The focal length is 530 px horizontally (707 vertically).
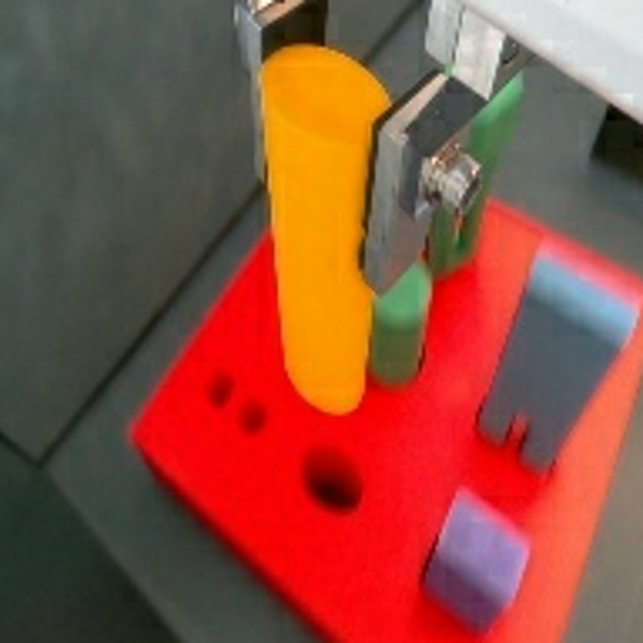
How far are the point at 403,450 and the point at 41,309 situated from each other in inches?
9.64

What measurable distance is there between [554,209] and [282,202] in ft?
1.12

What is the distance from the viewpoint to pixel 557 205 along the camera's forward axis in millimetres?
422

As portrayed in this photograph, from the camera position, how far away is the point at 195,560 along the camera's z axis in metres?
0.32

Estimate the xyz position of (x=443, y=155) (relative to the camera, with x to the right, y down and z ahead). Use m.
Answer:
(0.026, -0.027, 0.113)

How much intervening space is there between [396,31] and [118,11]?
27.6 centimetres

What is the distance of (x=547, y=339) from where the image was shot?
220 millimetres

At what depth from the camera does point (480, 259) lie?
13.39 inches

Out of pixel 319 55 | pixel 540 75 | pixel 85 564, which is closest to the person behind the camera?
pixel 319 55

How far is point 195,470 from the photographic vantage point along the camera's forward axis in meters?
0.29

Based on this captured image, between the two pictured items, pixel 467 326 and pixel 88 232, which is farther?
pixel 88 232

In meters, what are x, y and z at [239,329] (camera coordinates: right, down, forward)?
(-0.051, 0.004, 0.325)

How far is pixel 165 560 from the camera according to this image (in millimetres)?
316

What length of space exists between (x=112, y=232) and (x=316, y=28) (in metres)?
0.27

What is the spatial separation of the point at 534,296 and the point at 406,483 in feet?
0.35

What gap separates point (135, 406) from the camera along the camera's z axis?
0.36 m

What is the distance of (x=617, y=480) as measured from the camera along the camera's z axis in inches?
12.86

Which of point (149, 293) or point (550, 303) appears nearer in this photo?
point (550, 303)

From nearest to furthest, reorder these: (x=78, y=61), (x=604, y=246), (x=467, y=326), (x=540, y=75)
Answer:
(x=467, y=326)
(x=78, y=61)
(x=604, y=246)
(x=540, y=75)

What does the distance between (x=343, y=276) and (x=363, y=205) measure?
20mm

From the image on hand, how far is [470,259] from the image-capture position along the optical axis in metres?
0.34

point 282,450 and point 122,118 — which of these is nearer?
point 282,450

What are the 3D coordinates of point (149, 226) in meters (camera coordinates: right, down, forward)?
(-0.128, -0.053, 0.384)
